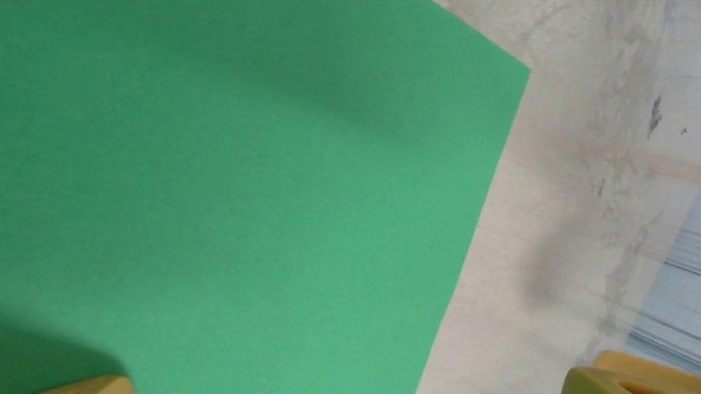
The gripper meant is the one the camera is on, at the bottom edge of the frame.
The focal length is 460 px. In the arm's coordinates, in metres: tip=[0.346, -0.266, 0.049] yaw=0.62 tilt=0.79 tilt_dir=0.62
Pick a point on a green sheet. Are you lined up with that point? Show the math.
Green sheet: at (234, 143)
Spot straight below the gripper: (256, 324)
Gap right in the picture ≈ -0.001 m
Gap up in the picture ≈ 0.046 m
Picture right, in the arm's axes = (cos(yaw), sin(yaw)) = (cos(0.62), sin(0.62)) = (0.814, 0.581)
Picture up, in the arm's axes = (-sin(yaw), cos(yaw)) = (-0.581, 0.814)
Move = gap right × picture right + gap up × picture up = -0.001 × (0.814, 0.581) + 0.046 × (-0.581, 0.814) = (-0.028, 0.037) m
Target = tip + move = (0.346, -0.266) + (-0.028, 0.037) = (0.318, -0.229) m
Distance to move = √((-0.028)² + 0.037²) = 0.046 m
Lined up (within 0.02 m)? 0.046 ≥ 0.02, so no
